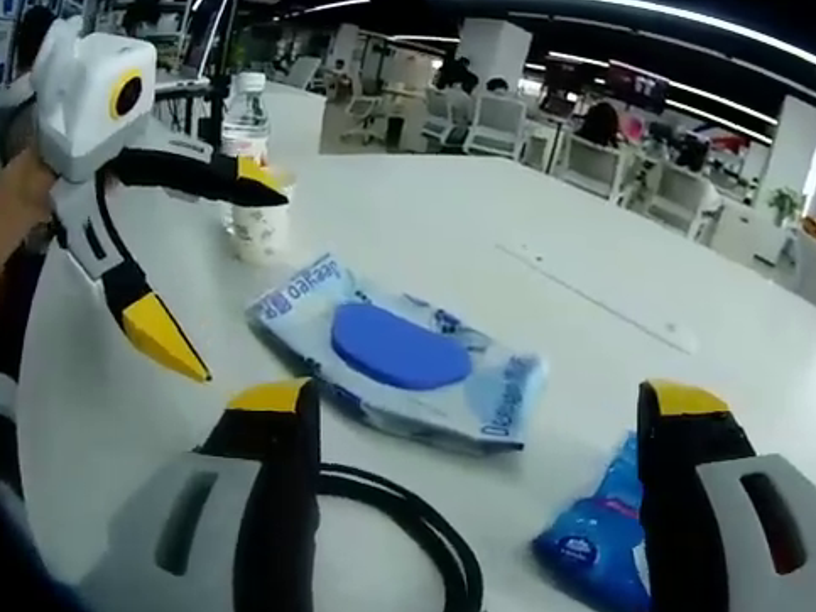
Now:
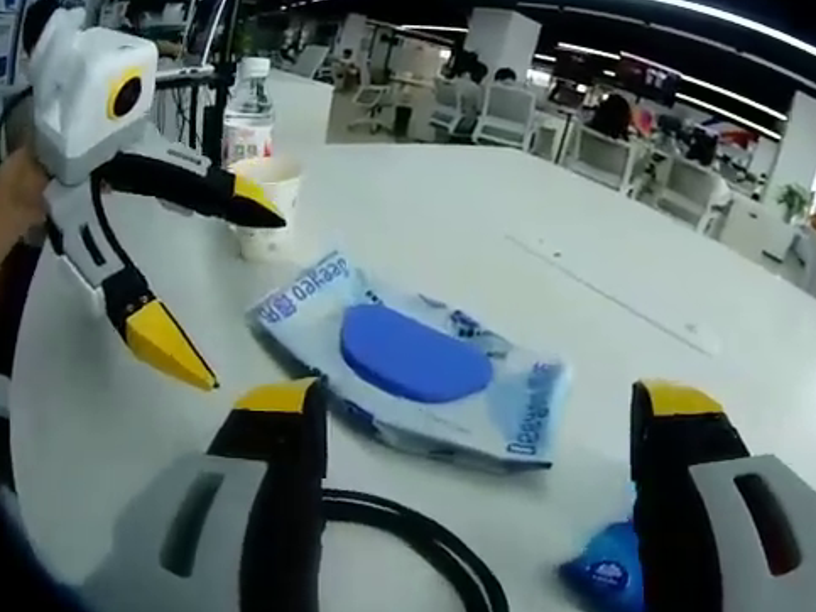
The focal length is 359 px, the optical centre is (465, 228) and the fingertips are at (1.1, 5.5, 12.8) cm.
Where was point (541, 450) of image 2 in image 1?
[513, 432]
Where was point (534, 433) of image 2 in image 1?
[507, 417]
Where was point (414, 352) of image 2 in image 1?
[400, 345]
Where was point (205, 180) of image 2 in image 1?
[209, 166]
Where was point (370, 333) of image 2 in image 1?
[360, 329]
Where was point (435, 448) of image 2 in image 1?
[417, 430]
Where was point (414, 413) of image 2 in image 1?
[398, 398]
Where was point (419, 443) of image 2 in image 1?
[403, 426]
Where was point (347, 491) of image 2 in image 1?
[336, 464]
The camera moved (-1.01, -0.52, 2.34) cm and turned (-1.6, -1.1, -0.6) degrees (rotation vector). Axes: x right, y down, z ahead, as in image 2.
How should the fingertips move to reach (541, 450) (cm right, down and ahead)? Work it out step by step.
Match in image 1: (513, 432)
Lens distortion: too large to triangulate
Depth: about 16.5 cm
Right of the camera: about 4.1 cm
Down from the camera: about 12.0 cm
From the fingertips = (right, down, depth) - fingertips = (4.1, 12.0, 16.5) - (1.1, 5.5, 12.8) = (3.0, 6.5, 3.7) cm
Would closing now pinch that exact spot? no
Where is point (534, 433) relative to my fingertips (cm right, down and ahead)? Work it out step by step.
Match in image 1: (507, 417)
Lens distortion: too large to triangulate
Depth: about 17.9 cm
Right of the camera: about 3.9 cm
Down from the camera: about 11.7 cm
From the fingertips = (right, down, depth) - fingertips = (3.9, 11.7, 17.9) - (1.1, 5.5, 12.8) = (2.8, 6.2, 5.1) cm
Would closing now pinch that exact spot? no
